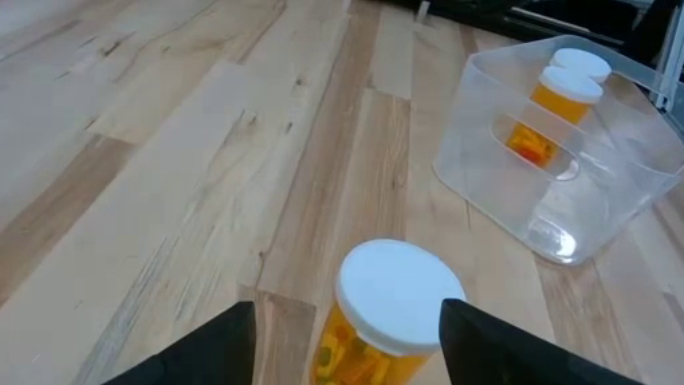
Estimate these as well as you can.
(1) Depth reading at the cap located at (576, 59)? I need it in cm. Digits only.
Solution: 35.0
(2) Are you pointing at the pill bottle located at (397, 282) closely enough that the miss is under 0.9 cm?
Solution: nope
(3) If I wanted my jaws lined up with the cap located at (576, 59), how far would I slide sideways? I need it in cm.
Solution: right by 20.3
(4) The pill bottle located at (397, 282): how far in front of the fingers, along the direction the hand points? I need it in cm. Digits only.
Solution: 4.5
(5) What up/down adjustment of the end effector, in its own frame, centers it on the cap located at (576, 59)? I need it in cm.
Solution: up by 7.8
